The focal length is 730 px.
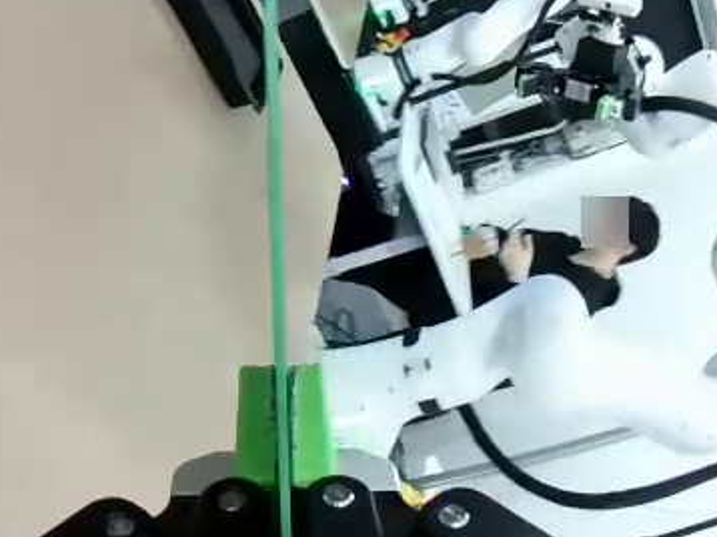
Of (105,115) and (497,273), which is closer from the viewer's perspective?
(105,115)

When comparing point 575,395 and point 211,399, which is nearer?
point 211,399

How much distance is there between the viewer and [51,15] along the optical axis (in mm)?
441

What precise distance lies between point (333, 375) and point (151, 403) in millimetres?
534

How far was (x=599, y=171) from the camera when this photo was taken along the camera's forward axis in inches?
193.74

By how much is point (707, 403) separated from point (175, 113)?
2.427 ft

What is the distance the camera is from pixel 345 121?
2.00 metres

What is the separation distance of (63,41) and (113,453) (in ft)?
0.89

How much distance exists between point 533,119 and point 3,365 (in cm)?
527.0

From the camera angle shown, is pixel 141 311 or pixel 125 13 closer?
pixel 141 311

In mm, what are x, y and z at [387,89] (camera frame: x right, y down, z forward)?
(85, -498, 1986)

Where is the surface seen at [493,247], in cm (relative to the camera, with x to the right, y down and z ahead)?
(44.7, -6.6, 237.6)

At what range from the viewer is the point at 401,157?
6.655 ft

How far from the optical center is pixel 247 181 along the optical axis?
670mm

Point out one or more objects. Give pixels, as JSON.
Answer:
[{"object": "PCB", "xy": [273, 183]}]

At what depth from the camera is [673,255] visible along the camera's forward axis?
4.11m

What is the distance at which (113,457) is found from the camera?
0.38 meters

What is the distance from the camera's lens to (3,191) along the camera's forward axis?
1.171 ft
